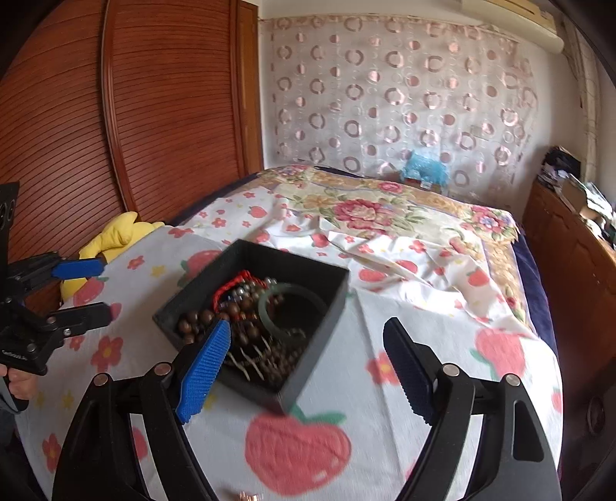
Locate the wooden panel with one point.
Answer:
[77, 116]

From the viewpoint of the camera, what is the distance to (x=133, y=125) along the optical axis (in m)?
0.588

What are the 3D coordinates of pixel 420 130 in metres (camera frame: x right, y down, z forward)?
(0.880, -1.004, 1.486)

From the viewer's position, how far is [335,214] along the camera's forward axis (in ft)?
3.195

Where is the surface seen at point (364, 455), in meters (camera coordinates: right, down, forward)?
(0.042, 0.144, 0.126)

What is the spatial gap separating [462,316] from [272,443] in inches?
20.14

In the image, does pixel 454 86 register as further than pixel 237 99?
Yes

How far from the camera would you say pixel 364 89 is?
4.783 ft

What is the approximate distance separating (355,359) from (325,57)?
2.098m

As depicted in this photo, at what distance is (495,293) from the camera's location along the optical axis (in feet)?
1.542

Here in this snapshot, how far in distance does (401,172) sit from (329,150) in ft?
2.094

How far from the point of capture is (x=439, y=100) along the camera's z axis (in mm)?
1266

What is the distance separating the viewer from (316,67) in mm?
1474

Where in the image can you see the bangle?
(270, 308)

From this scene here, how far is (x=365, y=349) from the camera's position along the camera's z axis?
0.202 meters

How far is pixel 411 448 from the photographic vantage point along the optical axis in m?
0.125

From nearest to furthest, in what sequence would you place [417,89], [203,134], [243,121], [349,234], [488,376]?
[488,376] → [349,234] → [203,134] → [243,121] → [417,89]

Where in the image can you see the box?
[320,347]

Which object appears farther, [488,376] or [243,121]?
[243,121]

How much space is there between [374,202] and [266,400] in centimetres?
105.6
